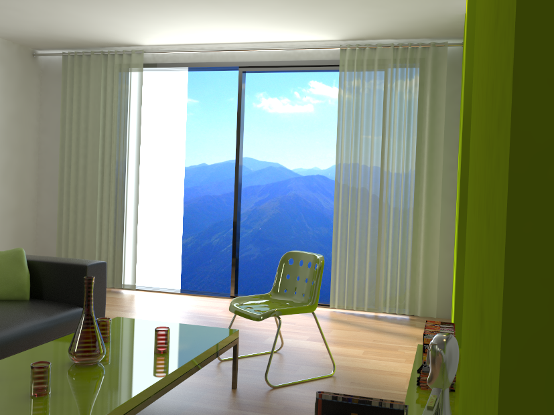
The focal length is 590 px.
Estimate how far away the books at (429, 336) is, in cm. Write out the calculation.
Edges: (425, 321), (425, 361)
Physical size ~ 19.9 cm
Apparent size = 361 - 321 = 40 px
Depth = focal length * physical size / apparent size = 590 * 19.9 / 40 = 293.5 cm
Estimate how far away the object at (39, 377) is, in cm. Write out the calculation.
Edges: (40, 361), (40, 396)
Physical size ~ 14.0 cm
Apparent size = 396 - 361 = 35 px
Depth = focal length * physical size / apparent size = 590 * 14.0 / 35 = 236.0 cm
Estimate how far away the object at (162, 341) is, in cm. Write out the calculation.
Edges: (162, 326), (161, 354)
Physical size ~ 14.0 cm
Apparent size = sqrt((162 - 161)**2 + (354 - 326)**2) = 28 px
Depth = focal length * physical size / apparent size = 590 * 14.0 / 28 = 295.0 cm
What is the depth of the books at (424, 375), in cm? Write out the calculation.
Edges: (416, 370), (455, 390)
Physical size ~ 18.4 cm
Apparent size = sqrt((455 - 416)**2 + (390 - 370)**2) = 44 px
Depth = focal length * physical size / apparent size = 590 * 18.4 / 44 = 246.7 cm
